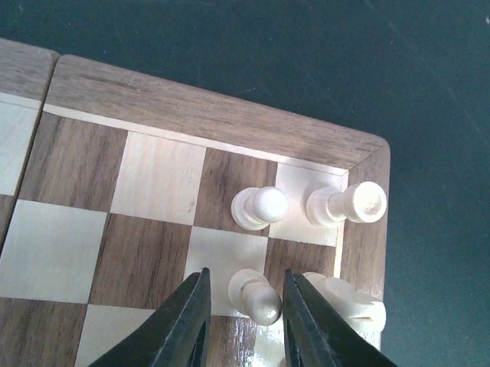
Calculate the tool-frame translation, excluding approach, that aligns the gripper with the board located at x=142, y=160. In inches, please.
left 1.5 inches, then up 1.3 inches
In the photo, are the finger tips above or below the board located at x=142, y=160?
below
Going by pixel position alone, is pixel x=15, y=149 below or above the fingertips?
above
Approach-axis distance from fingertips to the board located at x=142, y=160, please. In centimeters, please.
3.0 centimeters
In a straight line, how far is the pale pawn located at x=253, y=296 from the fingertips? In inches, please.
0.1 inches
